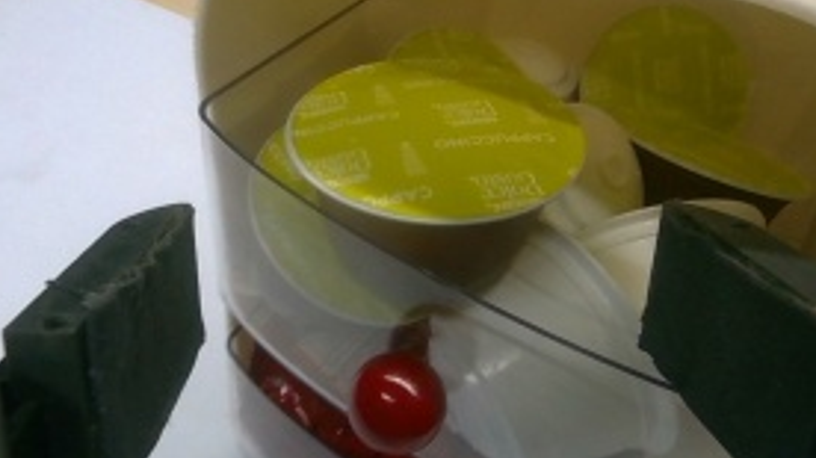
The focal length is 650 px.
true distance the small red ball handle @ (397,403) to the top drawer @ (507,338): 0.02 metres
